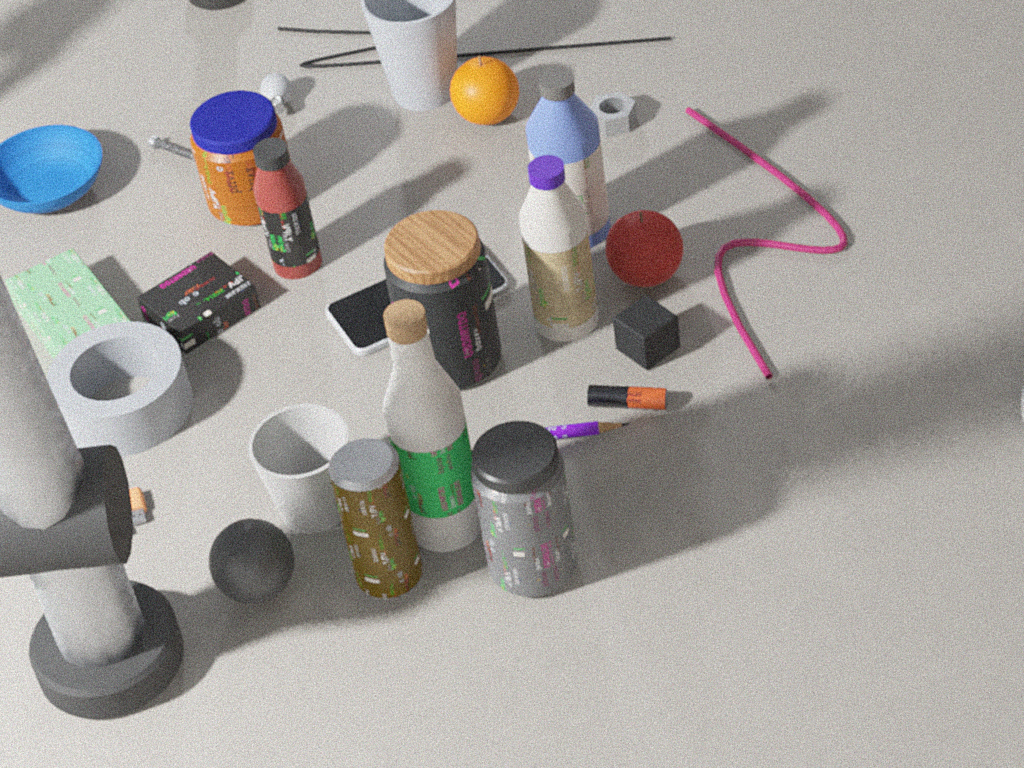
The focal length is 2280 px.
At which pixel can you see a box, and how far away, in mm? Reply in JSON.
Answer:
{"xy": [62, 300], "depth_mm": 2013}

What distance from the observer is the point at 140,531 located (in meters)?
1.853

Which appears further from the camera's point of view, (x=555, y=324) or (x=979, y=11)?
(x=979, y=11)

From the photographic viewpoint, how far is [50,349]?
2000 millimetres

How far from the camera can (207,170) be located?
206.5 centimetres

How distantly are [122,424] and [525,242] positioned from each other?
14.40 inches

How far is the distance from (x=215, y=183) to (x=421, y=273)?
325 mm

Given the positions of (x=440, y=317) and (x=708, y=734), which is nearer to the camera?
(x=708, y=734)

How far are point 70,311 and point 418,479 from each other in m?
0.430

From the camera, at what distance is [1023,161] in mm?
2047

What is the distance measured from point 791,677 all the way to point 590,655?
0.151 m

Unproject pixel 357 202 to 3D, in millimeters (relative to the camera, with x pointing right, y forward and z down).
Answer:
(-143, 2114, -168)

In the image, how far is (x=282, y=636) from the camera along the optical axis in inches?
69.23

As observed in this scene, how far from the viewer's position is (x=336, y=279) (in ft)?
6.699

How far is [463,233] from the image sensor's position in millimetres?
1856

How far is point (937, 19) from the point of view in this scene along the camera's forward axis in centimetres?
220.7

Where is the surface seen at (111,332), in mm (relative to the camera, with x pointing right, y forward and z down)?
(-343, 1955, -44)

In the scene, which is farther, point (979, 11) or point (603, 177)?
point (979, 11)
